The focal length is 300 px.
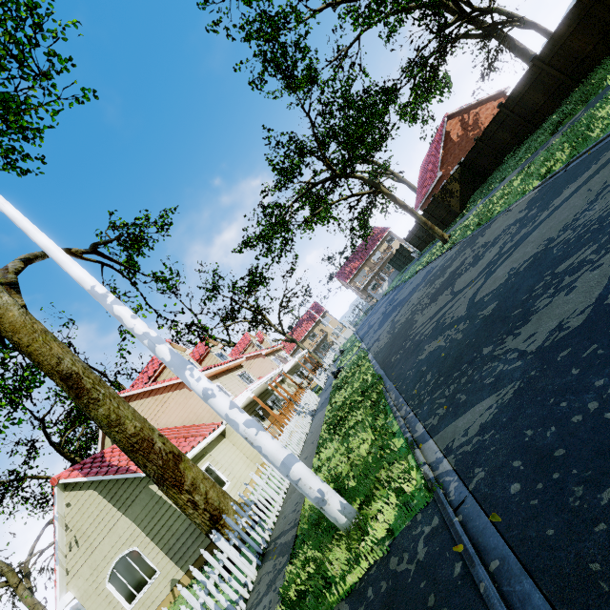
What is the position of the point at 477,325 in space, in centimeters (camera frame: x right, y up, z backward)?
(294, -35, -519)

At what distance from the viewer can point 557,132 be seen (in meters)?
11.2

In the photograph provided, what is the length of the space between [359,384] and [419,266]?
55.2 ft

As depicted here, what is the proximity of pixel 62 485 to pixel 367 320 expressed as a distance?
100 ft

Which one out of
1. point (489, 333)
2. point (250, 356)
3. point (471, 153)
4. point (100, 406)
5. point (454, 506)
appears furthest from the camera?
point (250, 356)

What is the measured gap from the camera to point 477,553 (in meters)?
2.19

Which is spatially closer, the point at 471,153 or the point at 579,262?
the point at 579,262

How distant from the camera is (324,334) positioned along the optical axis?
57.1 m

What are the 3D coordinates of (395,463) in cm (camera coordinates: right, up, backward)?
(125, -220, -423)

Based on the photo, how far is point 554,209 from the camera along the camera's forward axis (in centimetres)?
597

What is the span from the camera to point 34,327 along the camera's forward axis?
894 centimetres

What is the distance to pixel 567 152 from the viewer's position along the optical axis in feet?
25.4

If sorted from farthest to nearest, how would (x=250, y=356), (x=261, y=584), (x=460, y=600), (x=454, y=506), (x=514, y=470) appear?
(x=250, y=356)
(x=261, y=584)
(x=454, y=506)
(x=514, y=470)
(x=460, y=600)

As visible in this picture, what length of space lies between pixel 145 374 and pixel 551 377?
19.8m

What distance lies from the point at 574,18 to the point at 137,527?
2571cm

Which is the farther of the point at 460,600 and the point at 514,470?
the point at 514,470

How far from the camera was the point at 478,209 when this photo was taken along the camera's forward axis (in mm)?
15836

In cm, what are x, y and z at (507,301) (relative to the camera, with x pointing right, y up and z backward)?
(320, 5, -481)

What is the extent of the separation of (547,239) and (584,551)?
16.4 feet

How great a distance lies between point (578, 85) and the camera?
43.8ft

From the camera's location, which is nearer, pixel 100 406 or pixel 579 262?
pixel 579 262

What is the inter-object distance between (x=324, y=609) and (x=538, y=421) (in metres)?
2.85

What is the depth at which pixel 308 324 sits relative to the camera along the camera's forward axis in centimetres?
6112
